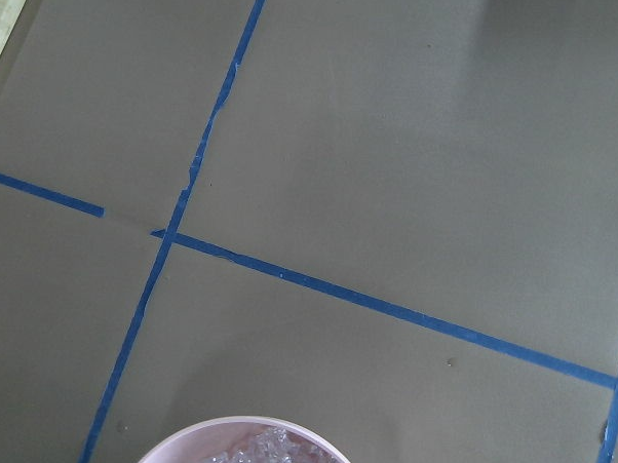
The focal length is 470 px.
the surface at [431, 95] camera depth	43 cm
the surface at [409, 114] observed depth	43 cm
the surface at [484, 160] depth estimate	42 cm
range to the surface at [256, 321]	42 cm
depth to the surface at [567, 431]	38 cm
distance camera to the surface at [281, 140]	45 cm
